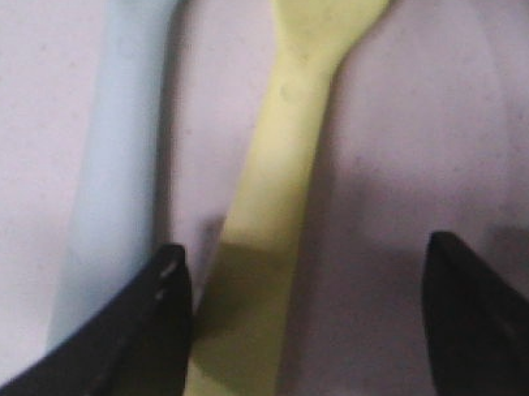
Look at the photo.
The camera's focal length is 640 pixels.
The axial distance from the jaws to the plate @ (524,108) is 19 millimetres.
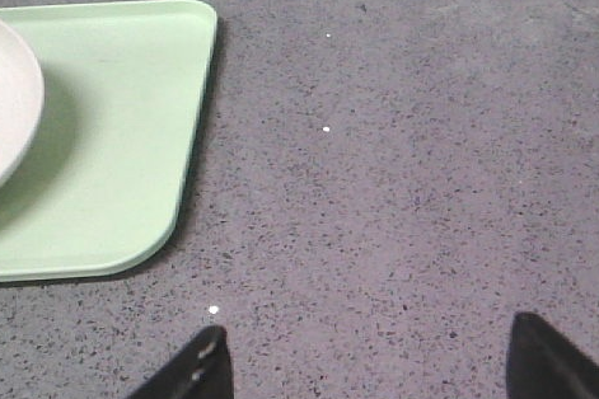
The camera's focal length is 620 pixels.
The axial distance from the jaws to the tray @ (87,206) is 233 millimetres.
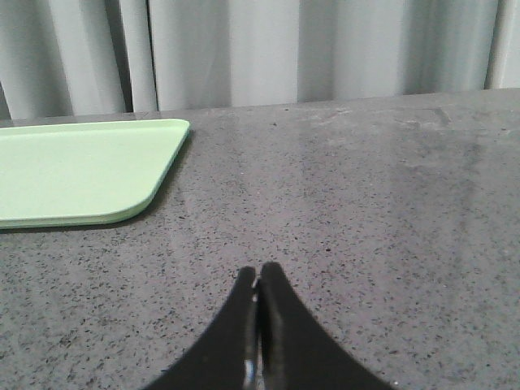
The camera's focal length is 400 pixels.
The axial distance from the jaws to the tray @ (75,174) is 298 millimetres.
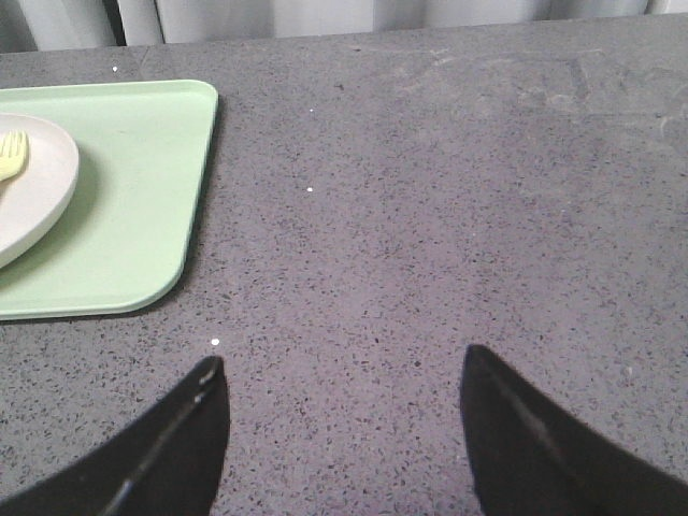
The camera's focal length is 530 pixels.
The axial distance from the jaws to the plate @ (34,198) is 283 millimetres.
